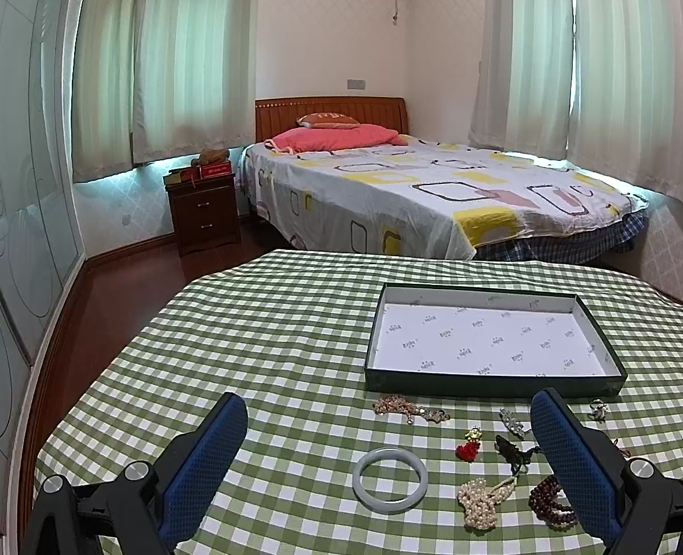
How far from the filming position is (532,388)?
0.346 m

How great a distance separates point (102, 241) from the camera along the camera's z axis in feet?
7.145

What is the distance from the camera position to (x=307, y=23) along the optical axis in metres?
2.296

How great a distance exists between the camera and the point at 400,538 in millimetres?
229

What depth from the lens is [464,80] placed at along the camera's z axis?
7.454ft

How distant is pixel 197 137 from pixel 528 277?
2.314 meters

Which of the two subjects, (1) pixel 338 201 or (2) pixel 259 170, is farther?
(2) pixel 259 170

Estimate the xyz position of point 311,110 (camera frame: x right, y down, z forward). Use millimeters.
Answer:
(-267, -1314, 2555)

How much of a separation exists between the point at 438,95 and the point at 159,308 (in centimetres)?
254.0

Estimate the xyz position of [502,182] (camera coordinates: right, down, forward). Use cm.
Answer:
(60.0, -37.1, 120.8)

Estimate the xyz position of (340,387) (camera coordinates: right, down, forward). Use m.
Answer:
(-0.002, 0.130, 0.406)

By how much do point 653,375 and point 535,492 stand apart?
0.980ft

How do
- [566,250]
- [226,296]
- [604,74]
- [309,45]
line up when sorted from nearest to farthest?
[226,296], [566,250], [604,74], [309,45]

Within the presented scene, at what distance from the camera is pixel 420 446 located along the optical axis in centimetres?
31.8

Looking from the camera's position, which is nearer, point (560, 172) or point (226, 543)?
point (226, 543)

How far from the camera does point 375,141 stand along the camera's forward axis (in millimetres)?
2321

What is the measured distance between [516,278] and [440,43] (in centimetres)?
259.8

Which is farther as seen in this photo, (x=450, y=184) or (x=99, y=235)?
(x=99, y=235)

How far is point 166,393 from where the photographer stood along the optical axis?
401 mm

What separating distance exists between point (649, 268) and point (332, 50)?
277.2cm

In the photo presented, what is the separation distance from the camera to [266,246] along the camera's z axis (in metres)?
2.222

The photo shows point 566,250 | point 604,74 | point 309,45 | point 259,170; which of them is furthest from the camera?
point 309,45

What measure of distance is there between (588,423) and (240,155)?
256.5 centimetres
